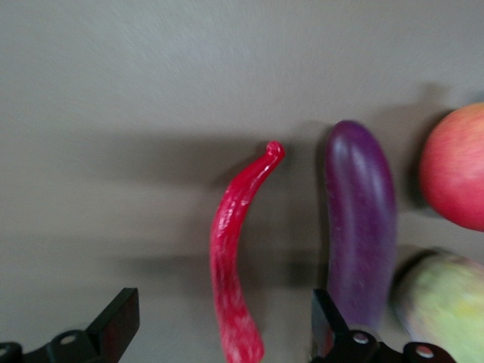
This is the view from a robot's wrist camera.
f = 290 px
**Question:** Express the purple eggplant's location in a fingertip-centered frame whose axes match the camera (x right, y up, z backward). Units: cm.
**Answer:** 7.6, 5.0, 0.1

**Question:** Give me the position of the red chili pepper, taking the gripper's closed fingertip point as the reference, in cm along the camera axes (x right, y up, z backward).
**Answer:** 0.9, -4.7, -3.3

